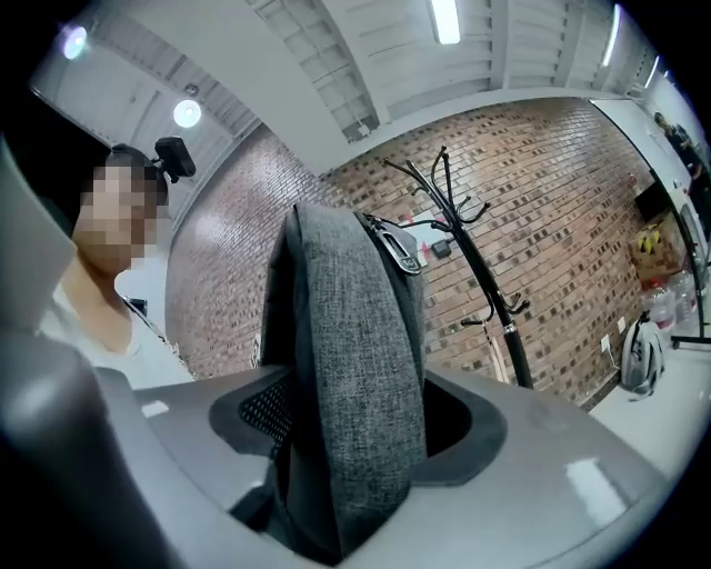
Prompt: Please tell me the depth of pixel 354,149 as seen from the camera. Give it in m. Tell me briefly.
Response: Relative to the camera, pixel 354,149 sits at a depth of 1.231 metres.

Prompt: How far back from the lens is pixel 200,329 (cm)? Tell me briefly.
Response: Looking through the camera, pixel 200,329 is about 195.5 centimetres away.

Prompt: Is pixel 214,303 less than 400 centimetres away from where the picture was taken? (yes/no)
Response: yes

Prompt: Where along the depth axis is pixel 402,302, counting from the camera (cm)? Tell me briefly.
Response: From the lens, pixel 402,302 is about 8.7 centimetres away.

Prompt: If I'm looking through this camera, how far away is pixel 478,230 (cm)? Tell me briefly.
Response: Along the camera's viewing axis, pixel 478,230 is 84.7 centimetres out.

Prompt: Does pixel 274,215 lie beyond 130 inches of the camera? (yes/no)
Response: no

